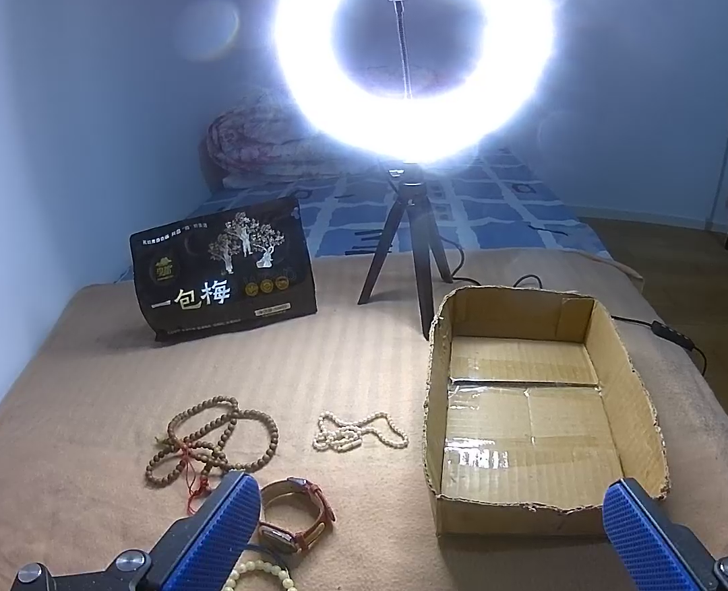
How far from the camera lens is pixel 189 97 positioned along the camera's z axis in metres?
1.072

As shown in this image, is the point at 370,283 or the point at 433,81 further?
the point at 370,283

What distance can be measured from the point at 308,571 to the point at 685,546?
0.264 metres

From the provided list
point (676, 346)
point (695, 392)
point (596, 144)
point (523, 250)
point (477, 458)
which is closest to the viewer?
point (477, 458)

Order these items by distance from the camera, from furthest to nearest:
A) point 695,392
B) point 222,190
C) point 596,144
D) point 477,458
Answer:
point 596,144
point 222,190
point 695,392
point 477,458

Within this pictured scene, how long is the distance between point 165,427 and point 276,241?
254mm

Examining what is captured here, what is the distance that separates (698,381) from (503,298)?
0.845ft

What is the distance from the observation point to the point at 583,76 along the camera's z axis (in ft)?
4.514

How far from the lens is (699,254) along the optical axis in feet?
4.378

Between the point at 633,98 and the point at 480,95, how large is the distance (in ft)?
5.173

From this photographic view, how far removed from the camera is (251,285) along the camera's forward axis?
507 mm

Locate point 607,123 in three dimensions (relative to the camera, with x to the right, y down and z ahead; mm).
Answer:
(1001, -790, 1459)

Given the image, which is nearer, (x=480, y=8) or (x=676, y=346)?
(x=480, y=8)

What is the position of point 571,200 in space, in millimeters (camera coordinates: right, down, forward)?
(909, -454, 1665)

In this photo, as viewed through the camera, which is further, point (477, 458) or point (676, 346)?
point (676, 346)

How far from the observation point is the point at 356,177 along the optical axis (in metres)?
1.162

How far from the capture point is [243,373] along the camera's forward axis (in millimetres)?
450

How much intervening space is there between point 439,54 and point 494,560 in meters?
1.565

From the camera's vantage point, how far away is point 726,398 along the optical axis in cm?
67.3

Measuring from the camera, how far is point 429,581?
9.02 inches

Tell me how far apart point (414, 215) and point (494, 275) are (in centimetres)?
18.9

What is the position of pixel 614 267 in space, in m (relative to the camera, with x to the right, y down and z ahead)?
(0.405, -0.058, 0.592)

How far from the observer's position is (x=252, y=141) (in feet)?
3.763
